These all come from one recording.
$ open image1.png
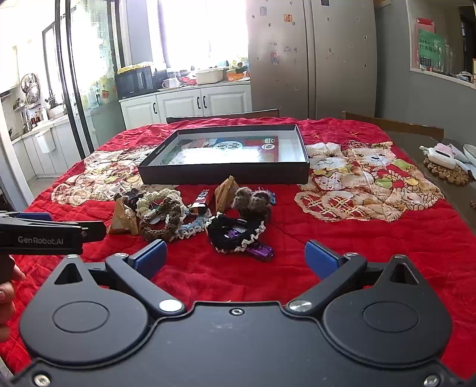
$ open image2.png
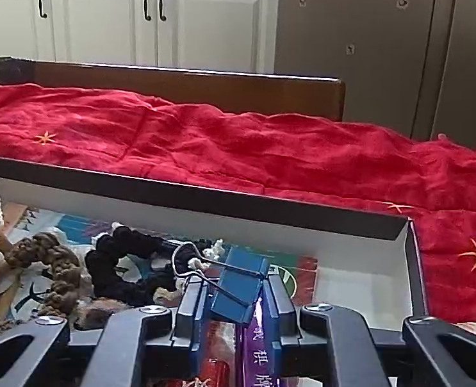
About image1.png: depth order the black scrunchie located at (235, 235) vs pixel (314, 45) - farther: pixel (314, 45)
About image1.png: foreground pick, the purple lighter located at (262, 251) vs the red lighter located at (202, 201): the purple lighter
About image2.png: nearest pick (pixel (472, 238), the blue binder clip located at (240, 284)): the blue binder clip located at (240, 284)
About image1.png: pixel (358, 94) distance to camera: 51.0 inches
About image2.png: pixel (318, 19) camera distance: 45.3 inches
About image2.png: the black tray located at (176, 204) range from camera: 10.6 inches
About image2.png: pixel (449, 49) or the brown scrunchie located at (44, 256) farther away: pixel (449, 49)
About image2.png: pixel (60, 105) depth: 17.2 inches
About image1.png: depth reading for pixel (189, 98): 73.6 inches
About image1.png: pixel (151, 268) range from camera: 3.9 inches
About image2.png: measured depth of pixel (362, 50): 45.8 inches
